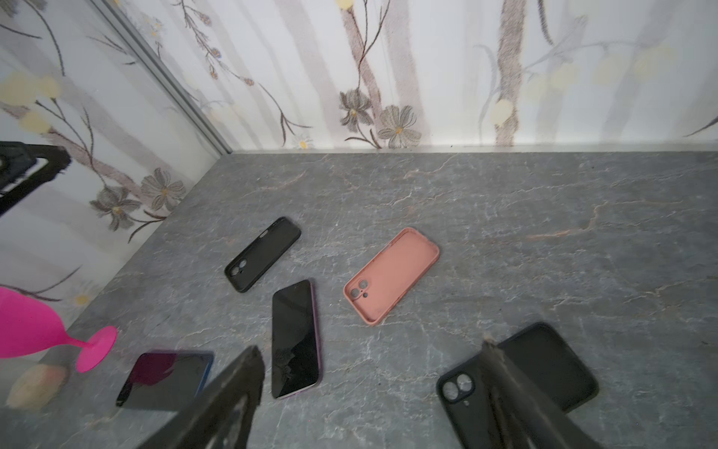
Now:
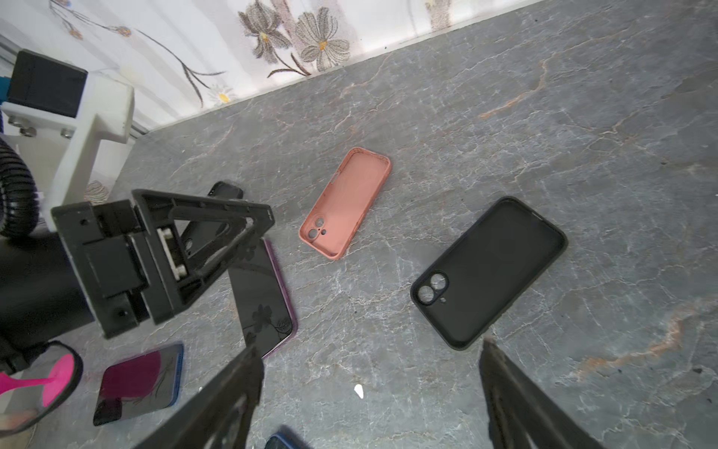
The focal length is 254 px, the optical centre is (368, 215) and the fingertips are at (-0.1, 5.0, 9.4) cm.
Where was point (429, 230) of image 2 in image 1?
[464, 328]
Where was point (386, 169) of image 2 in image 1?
[434, 256]
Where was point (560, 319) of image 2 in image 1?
out of view
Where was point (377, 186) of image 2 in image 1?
[423, 270]
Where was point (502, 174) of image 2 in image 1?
[542, 298]
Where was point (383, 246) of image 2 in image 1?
[417, 327]
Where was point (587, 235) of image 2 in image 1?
[619, 388]
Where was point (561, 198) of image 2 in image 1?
[597, 342]
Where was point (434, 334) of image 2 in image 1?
[452, 436]
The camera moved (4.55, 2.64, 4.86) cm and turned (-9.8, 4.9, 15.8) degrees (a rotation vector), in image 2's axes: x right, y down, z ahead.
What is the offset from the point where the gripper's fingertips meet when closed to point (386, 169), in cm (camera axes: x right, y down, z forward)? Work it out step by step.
In image 1: (434, 256)
Lens distortion: small
With the camera's turn undone = (434, 256) rotated by (9.8, -4.9, -15.8) degrees = (414, 196)
Disparity in x = 414 - 386 = 28 px
Pixels from centre = 414 - 368 = 46 px
Depth = (focal length * move right - pixels from centre * move ahead) / disparity = (254 * 4.55 - 46 * 4.86) / 28 = (1155.7 - 223.56) / 28 = 932.14 / 28 = 33.3 cm
Right of the camera ~ 2.5 cm
Down from the camera ~ -5.7 cm
Offset = (right, down, depth) - fingertips = (2.5, -5.7, 33.3) - (-0.1, 5.0, 9.4) = (2.6, -10.7, 23.9) cm
If I closed now, would that point be between the fingertips? no
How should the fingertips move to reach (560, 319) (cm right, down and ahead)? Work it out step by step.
In image 1: out of view, so can't triangulate
Estimated depth ~ 22.4 cm
Right of the camera ~ 17.0 cm
Down from the camera ~ 8.7 cm
Offset = (right, down, depth) - fingertips = (17.0, 8.7, 22.4) - (-0.1, 5.0, 9.4) = (17.1, 3.7, 13.0) cm
If I closed now, would that point be between the fingertips? no
